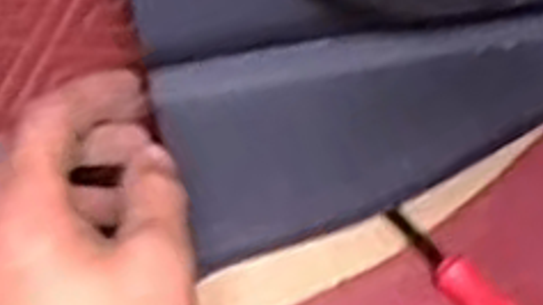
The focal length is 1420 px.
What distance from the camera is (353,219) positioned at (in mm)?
615

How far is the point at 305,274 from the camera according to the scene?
0.598 meters

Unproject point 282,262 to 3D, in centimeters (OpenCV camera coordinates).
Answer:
(0.5, 4.7, 59.8)

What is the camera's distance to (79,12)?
0.591m

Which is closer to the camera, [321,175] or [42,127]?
[42,127]

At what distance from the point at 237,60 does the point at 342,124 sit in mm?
56

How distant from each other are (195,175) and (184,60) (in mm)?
54

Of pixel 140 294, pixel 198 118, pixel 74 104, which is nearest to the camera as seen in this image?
pixel 140 294

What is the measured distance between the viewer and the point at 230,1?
537mm

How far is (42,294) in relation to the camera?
0.398 meters

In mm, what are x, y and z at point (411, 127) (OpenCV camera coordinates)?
(59, -11, 598)

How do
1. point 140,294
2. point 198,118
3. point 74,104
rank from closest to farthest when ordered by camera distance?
point 140,294 → point 74,104 → point 198,118

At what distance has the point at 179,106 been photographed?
0.573 m

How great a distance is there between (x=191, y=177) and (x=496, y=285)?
5.35 inches

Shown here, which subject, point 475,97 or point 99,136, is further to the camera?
point 475,97

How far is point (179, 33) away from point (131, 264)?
0.159m

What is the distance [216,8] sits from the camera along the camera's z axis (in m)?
0.538

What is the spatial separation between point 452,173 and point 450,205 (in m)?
0.014

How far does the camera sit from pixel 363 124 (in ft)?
1.946

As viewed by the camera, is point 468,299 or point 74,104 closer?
point 74,104

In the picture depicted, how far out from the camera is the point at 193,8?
0.539m

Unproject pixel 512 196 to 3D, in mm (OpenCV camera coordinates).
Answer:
(103, 19, 606)

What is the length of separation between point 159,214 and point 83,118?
49mm
